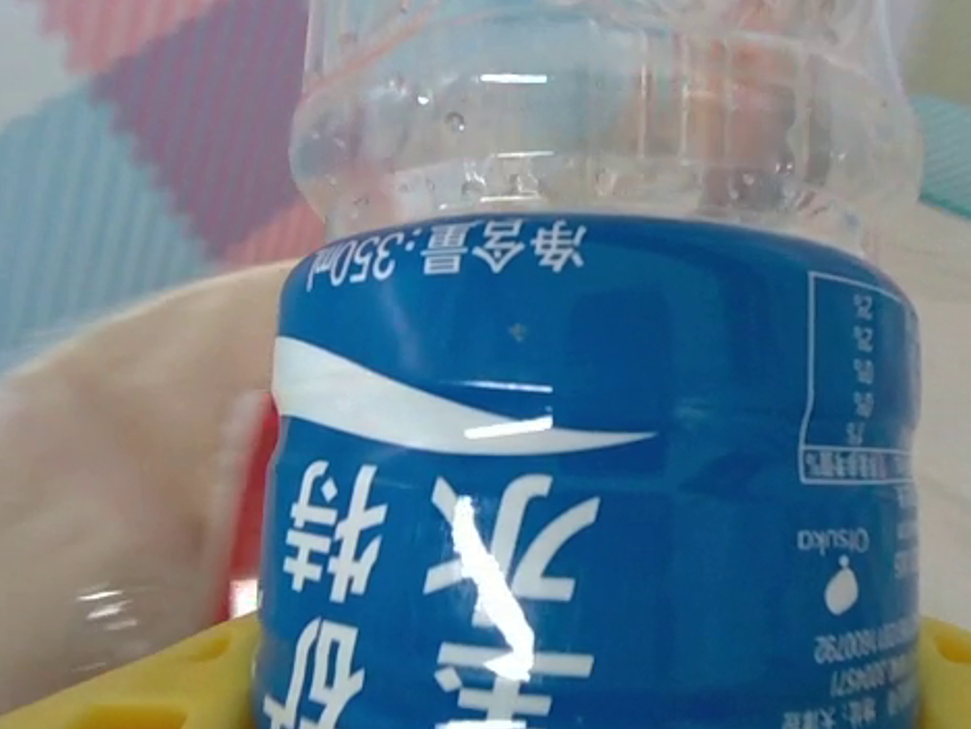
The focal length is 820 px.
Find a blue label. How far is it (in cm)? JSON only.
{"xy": [591, 541], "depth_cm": 5.8}
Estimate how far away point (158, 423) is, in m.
0.272
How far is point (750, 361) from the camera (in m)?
0.062
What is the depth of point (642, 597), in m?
0.058
